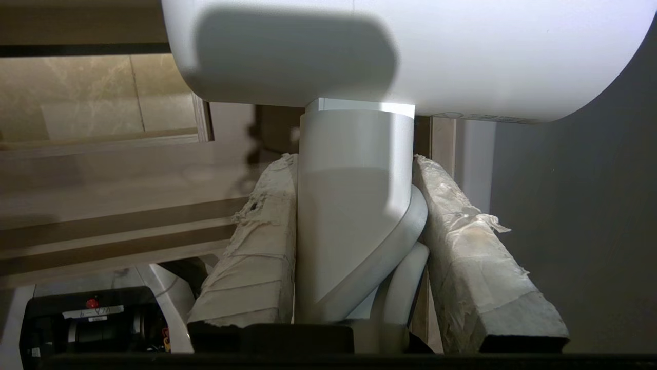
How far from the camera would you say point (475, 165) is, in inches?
It's 24.6 in away.
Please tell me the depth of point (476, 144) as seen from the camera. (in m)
Roughly 0.616 m.
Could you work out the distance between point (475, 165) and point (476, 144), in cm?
About 4.0 cm.
